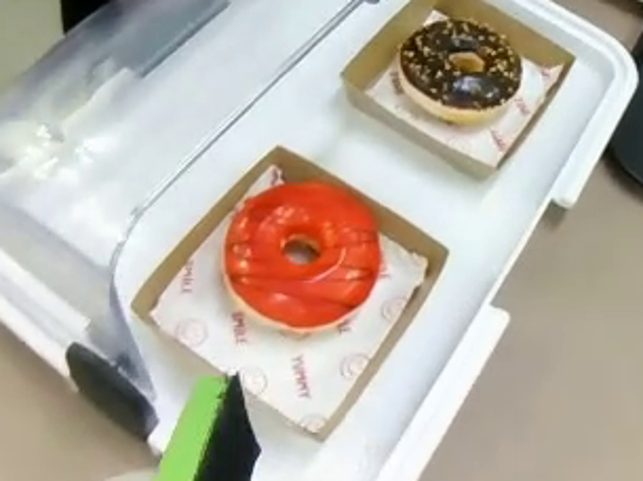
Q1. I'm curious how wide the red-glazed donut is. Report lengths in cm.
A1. 9.1

